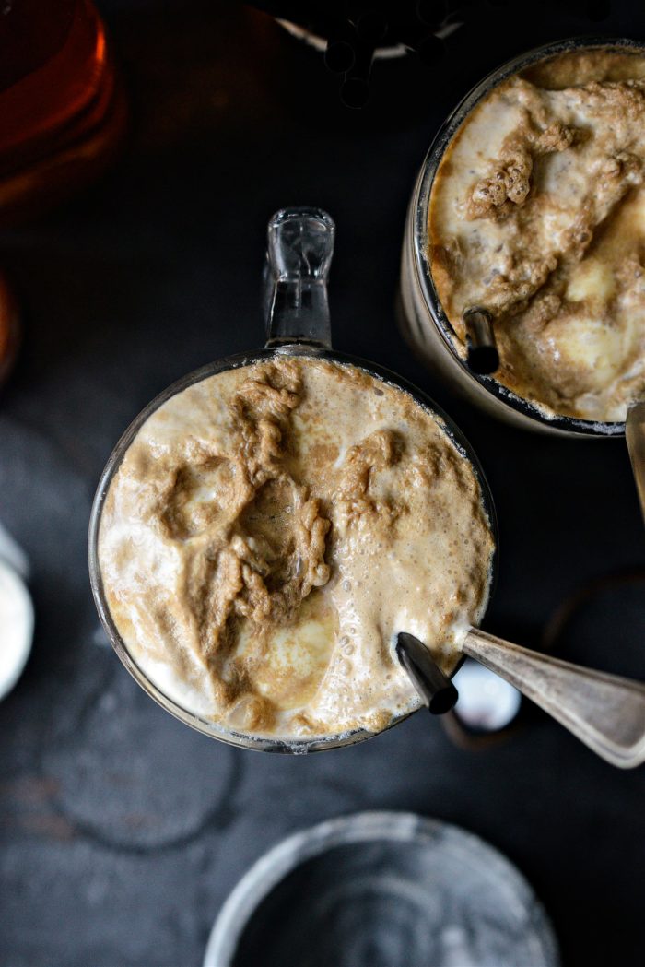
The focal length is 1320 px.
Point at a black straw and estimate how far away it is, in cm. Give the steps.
Position in the image: (426, 674)
Edge pixels: (399, 632), (449, 711)
Size in the image = sqrt((449 - 399)^2 + (711 - 632)^2) = 93 px
True size ≈ 1.8 cm
Depth = focal length * true size / size in the image = 1320 * 1.8 / 93 = 25.5 cm
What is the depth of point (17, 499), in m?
0.331
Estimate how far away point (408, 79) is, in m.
0.336
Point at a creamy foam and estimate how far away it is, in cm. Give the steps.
Position in the image: (293, 548)
Edge pixels: (104, 589), (479, 501)
Size in the image = sqrt((479 - 104)^2 + (589 - 501)^2) = 385 px
True size ≈ 8.0 cm
Depth = focal length * true size / size in the image = 1320 * 8.0 / 385 = 27.4 cm
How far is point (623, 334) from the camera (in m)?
0.295
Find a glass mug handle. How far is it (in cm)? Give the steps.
Position in the image: (299, 277)
Edge pixels: (297, 341), (300, 208)
Size in the image = sqrt((300 - 297)^2 + (341 - 208)^2) = 133 px
True size ≈ 3.0 cm
Depth = focal length * true size / size in the image = 1320 * 3.0 / 133 = 29.8 cm
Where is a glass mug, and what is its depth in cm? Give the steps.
Position in the image: (282, 339)
Edge pixels: (209, 734), (321, 212)
Size in the image = sqrt((321 - 209)^2 + (734 - 212)^2) = 534 px
True size ≈ 11.9 cm
Depth = focal length * true size / size in the image = 1320 * 11.9 / 534 = 29.4 cm
